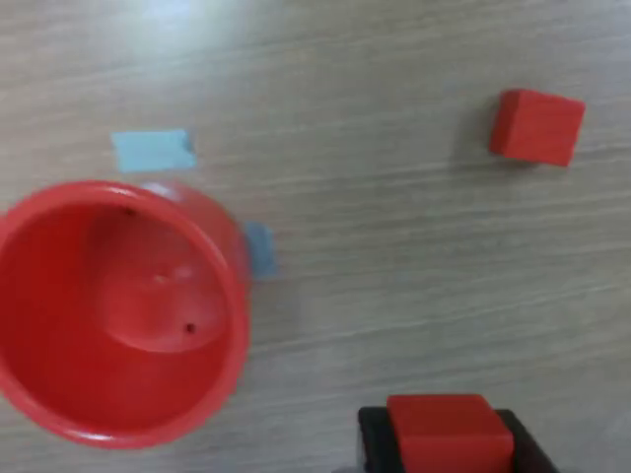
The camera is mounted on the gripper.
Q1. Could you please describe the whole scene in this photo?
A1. The photo looks down on a grey-brown, wood-grained surface with a red round container on the left and a red cube at the upper right. Two pieces of light blue tape are stuck to the surface near the container. At the bottom edge, another red block sits between the dark fingers of a gripper.

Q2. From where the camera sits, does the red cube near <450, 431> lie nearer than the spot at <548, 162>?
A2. Yes

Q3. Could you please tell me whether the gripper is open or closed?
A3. Closed around a red block

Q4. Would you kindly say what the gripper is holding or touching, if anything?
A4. A red block

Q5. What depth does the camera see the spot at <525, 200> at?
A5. 0.265 m

